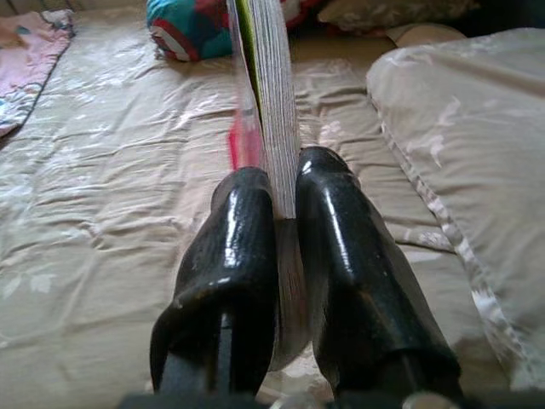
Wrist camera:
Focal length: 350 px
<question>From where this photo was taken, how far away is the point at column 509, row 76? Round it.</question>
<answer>56 cm</answer>
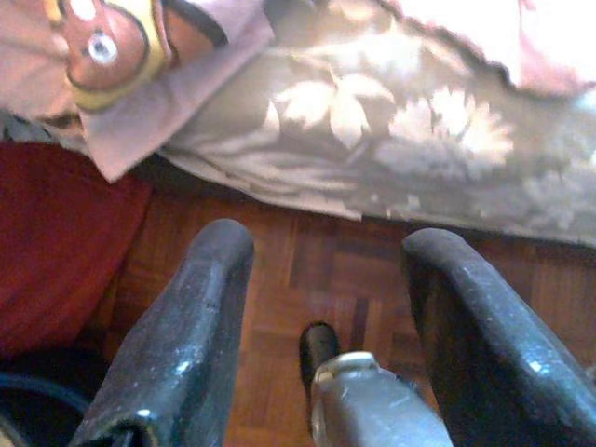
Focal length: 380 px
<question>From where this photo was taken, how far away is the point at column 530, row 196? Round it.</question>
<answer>38 cm</answer>
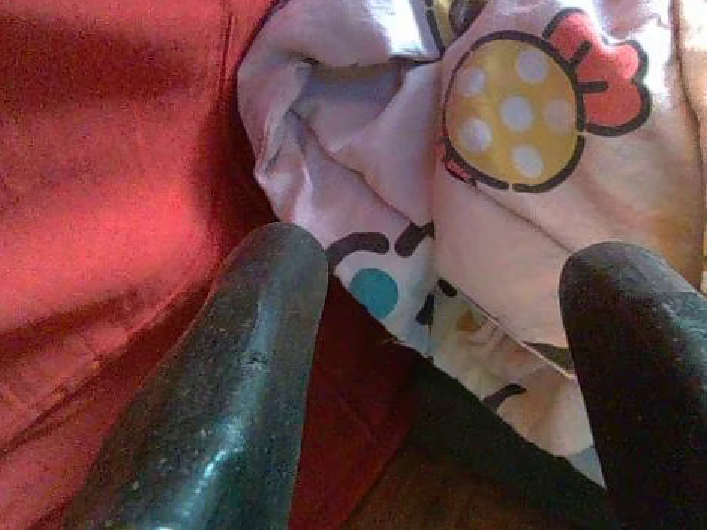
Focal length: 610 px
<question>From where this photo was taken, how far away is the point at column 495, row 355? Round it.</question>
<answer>32 cm</answer>
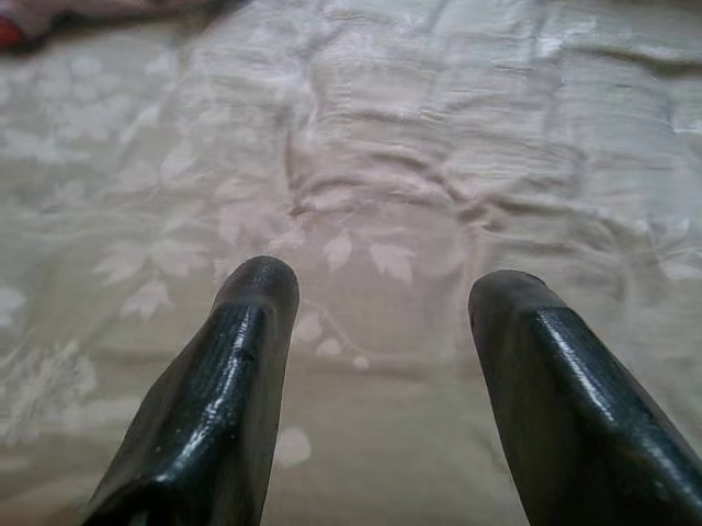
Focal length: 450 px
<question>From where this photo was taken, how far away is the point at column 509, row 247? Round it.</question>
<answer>36 cm</answer>
